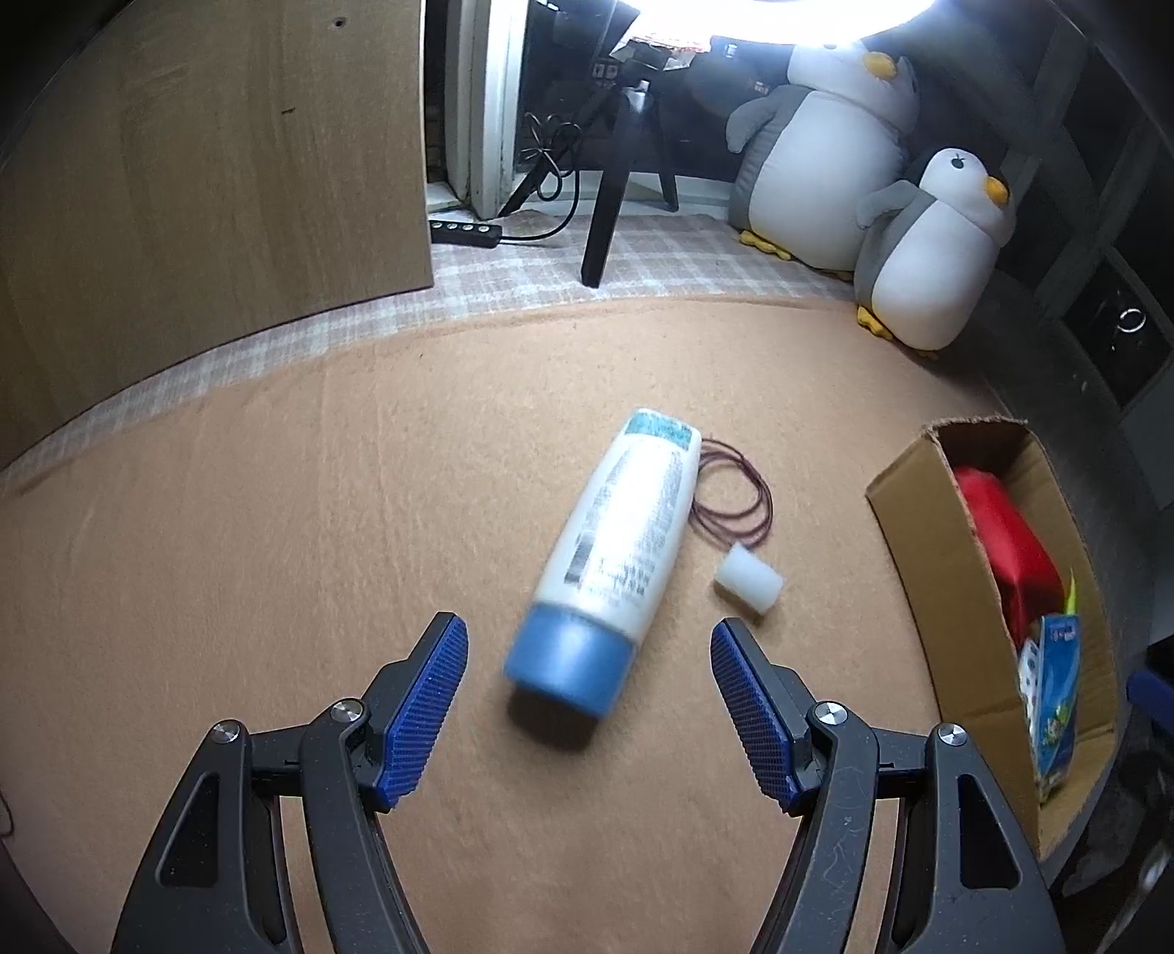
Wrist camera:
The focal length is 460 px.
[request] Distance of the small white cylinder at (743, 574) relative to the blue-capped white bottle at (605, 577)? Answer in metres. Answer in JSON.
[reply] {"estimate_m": 0.068}
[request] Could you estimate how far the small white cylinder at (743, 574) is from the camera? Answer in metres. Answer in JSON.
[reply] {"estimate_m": 0.191}
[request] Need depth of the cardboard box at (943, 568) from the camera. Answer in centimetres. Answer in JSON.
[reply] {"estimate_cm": 18.2}
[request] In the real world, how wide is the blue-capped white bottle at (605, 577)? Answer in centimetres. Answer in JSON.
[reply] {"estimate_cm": 4.6}
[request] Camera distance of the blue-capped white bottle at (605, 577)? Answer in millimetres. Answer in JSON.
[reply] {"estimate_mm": 163}
